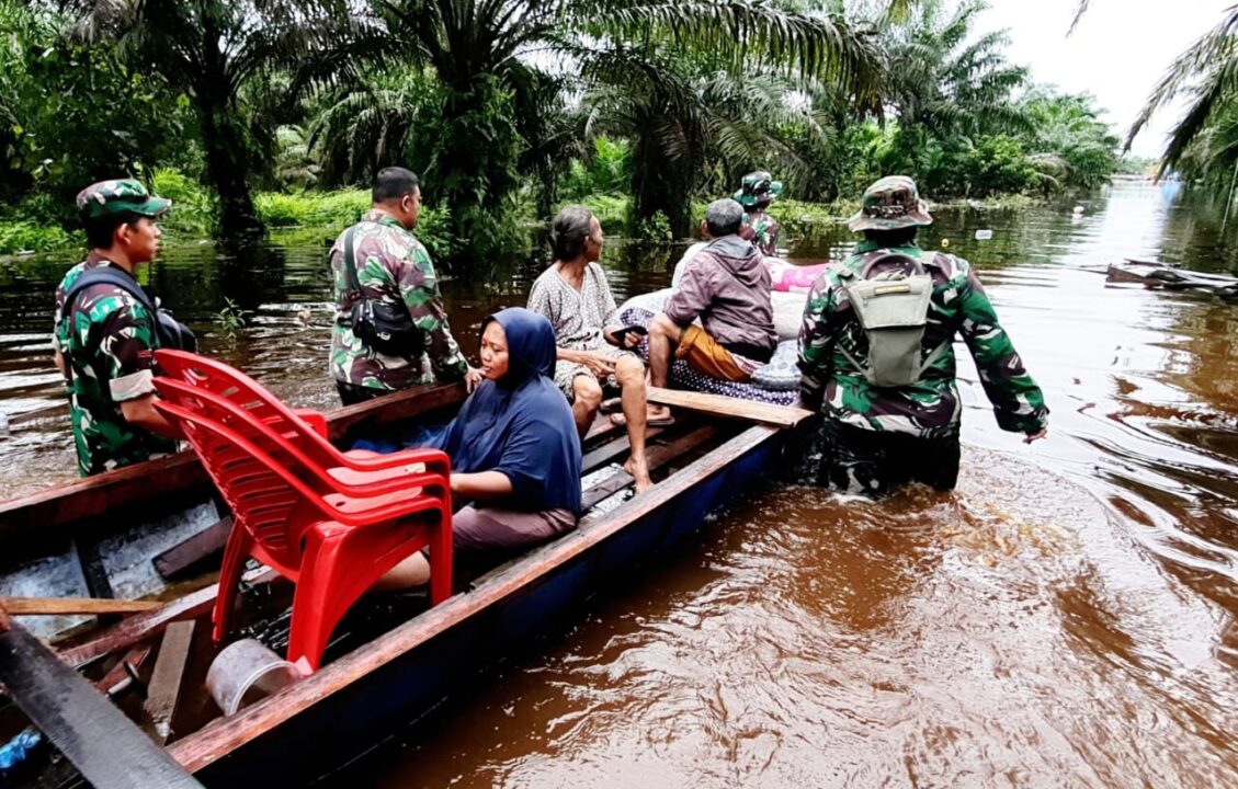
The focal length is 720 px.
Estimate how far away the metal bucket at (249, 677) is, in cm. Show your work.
Endpoints: (217, 706), (295, 663)
Physical size ≈ 24.3 cm
Apparent size = sqrt((295 - 217)^2 + (706 - 663)^2) = 89 px
Depth = focal length * physical size / apparent size = 720 * 24.3 / 89 = 196.6 cm
